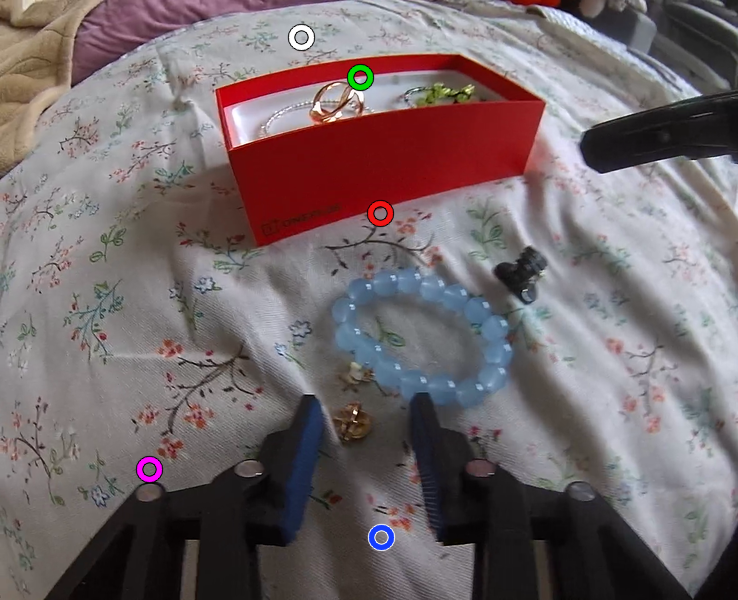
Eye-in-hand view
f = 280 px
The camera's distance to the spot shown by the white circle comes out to thirty centimetres.
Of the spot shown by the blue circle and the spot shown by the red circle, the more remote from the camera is the spot shown by the red circle.
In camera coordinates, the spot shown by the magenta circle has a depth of ten centimetres.
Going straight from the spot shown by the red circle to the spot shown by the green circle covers eleven centimetres.
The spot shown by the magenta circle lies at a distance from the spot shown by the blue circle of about nine centimetres.
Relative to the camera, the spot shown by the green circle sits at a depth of nineteen centimetres.
